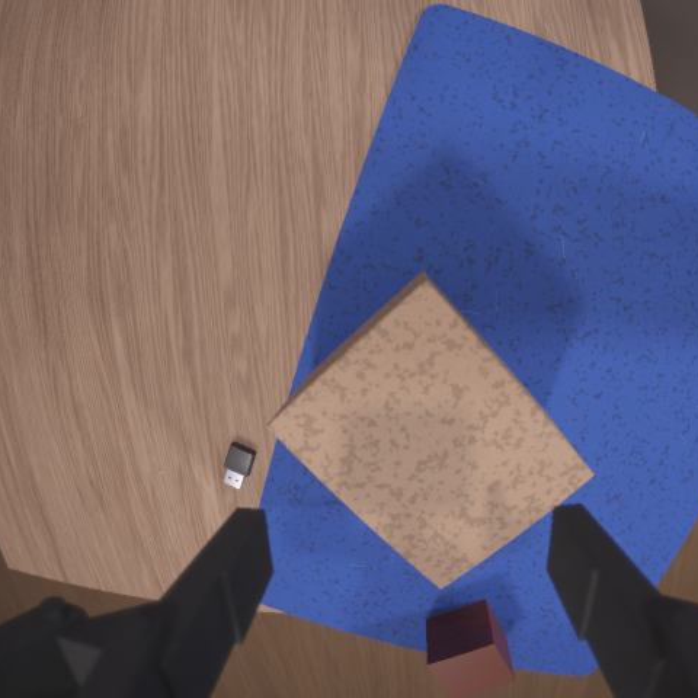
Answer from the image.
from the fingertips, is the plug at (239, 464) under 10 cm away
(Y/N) N.
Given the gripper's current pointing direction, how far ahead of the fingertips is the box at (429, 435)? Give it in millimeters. 97 mm.
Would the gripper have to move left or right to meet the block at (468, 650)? Right.
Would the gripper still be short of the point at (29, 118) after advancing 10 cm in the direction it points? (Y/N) Y.
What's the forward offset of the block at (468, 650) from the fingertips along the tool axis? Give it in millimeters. 153 mm.
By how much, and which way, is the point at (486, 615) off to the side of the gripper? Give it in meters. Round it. Right 0.06 m.
